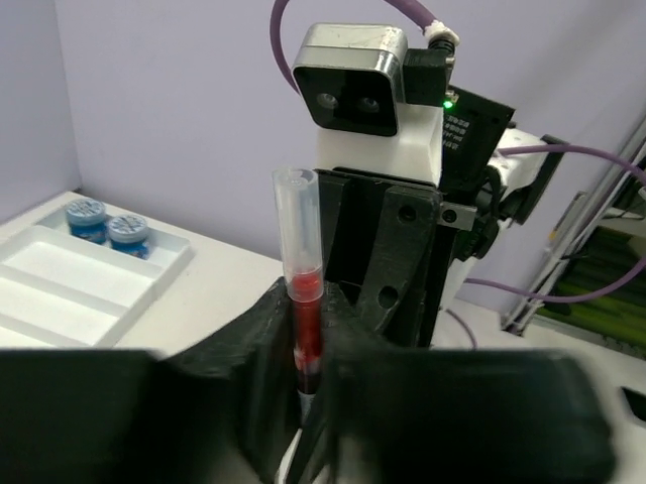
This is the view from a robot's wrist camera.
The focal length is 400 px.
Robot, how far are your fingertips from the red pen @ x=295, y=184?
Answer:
Distance is 6.0 cm.
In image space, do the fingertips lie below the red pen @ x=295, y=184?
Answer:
Yes.
